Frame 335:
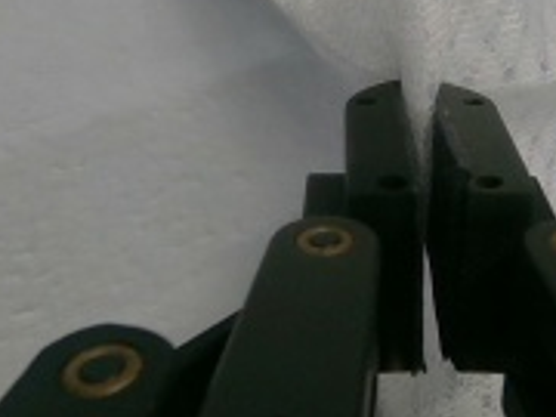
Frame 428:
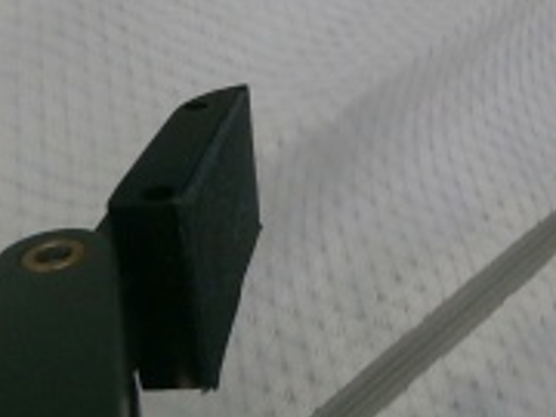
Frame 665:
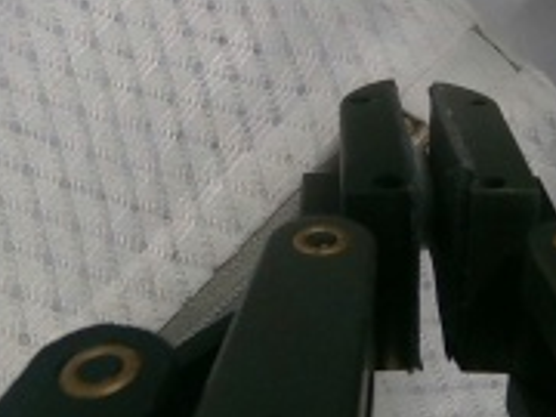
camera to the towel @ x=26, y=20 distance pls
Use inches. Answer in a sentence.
It's roughly 5.2 inches from the lens.
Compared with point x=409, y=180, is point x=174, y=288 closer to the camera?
no
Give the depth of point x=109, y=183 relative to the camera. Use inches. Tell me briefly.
5.2 inches.
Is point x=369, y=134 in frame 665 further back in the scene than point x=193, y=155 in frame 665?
no
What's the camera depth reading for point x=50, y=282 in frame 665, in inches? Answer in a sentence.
I'd say 4.9 inches.
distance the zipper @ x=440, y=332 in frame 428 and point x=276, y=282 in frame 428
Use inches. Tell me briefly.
About 1.8 inches.
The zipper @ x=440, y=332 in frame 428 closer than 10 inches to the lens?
yes
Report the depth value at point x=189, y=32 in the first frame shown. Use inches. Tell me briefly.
About 5.0 inches from the camera.
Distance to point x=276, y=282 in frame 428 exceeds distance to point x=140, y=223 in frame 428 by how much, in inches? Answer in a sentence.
The gap is 3.7 inches.
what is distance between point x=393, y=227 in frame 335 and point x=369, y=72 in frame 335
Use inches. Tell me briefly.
Somewhere around 1.7 inches.
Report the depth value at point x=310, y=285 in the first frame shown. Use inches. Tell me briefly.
Maybe 2.7 inches.
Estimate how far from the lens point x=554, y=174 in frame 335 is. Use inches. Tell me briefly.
Estimated at 5.3 inches.
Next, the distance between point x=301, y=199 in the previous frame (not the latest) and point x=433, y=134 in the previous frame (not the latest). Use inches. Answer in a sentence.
I get 1.9 inches.
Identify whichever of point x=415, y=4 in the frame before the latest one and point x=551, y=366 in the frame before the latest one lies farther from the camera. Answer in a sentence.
That's point x=415, y=4 in the frame before the latest one.
